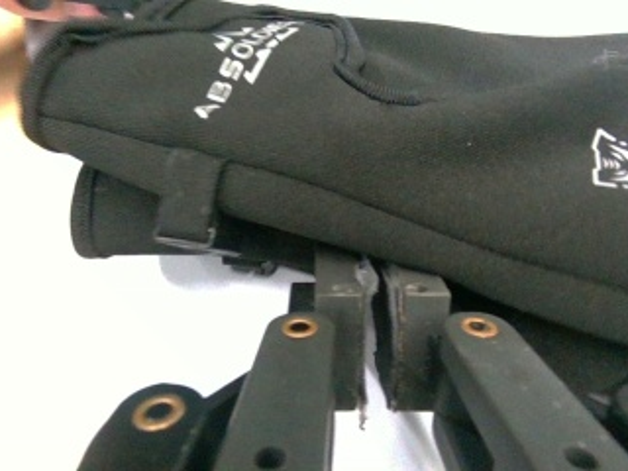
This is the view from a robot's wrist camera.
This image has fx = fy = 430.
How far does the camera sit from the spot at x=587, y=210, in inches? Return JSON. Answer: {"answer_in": 3.1}
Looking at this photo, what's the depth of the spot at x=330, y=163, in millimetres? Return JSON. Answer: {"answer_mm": 83}
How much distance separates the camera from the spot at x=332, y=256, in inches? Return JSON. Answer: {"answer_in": 3.6}
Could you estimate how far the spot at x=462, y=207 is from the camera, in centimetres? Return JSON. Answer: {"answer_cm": 8.1}
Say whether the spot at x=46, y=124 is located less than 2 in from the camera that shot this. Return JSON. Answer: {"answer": false}
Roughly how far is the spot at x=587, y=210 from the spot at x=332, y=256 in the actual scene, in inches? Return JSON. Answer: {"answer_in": 2.0}
